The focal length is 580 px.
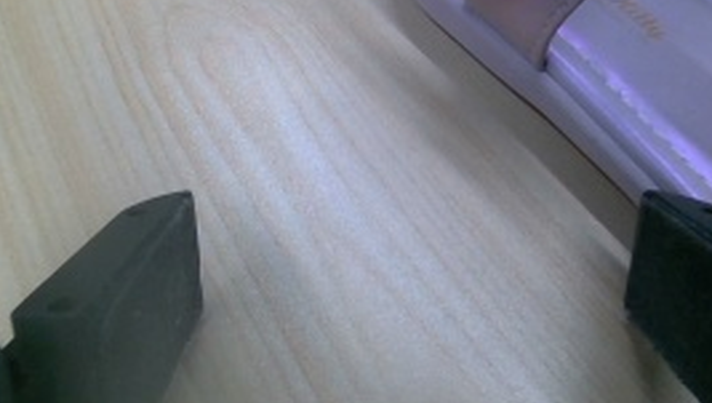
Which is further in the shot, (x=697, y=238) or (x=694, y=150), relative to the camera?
(x=694, y=150)

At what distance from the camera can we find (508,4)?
0.343ft

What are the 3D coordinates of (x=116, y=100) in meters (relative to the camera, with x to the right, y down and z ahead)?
(-0.052, -0.022, 0.126)

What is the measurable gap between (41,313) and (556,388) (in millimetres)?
77

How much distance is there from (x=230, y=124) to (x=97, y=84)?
3.3cm

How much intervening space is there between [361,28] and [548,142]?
5.1 cm

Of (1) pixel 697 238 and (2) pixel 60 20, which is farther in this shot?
(2) pixel 60 20

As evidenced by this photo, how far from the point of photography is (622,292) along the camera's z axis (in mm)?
103

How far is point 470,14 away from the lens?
4.66 inches

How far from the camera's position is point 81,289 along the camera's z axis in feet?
0.215

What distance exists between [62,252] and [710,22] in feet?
0.455

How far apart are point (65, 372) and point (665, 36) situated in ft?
0.406

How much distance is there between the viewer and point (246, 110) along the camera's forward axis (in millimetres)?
124

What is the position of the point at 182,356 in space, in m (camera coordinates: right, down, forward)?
(-0.029, 0.026, 0.100)

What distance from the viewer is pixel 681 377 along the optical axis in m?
0.077

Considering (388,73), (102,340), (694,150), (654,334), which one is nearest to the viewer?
(102,340)

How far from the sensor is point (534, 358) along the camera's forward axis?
0.098m

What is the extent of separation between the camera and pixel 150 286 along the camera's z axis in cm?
7.4

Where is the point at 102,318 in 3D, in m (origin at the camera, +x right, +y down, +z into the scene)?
(-0.027, 0.012, 0.062)

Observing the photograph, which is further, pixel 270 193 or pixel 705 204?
pixel 270 193

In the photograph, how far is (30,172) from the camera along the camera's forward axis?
0.386 feet

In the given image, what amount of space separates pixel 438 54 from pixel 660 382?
3.12 inches

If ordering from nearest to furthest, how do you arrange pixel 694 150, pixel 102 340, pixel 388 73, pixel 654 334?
1. pixel 102 340
2. pixel 654 334
3. pixel 694 150
4. pixel 388 73
